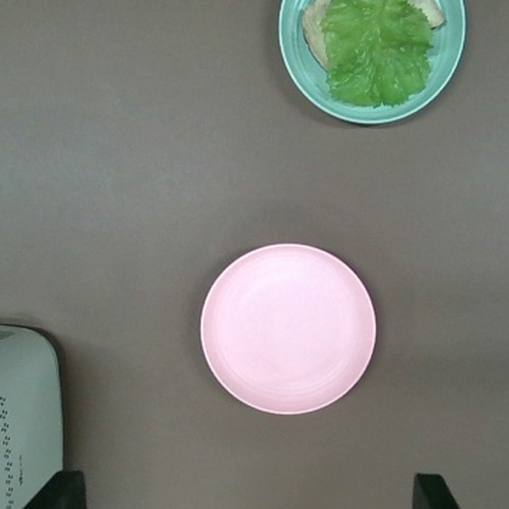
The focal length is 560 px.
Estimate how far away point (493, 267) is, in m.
0.649
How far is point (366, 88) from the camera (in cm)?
60.4
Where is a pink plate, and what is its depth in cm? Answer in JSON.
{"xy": [290, 327], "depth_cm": 65.7}
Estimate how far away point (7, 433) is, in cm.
53.3
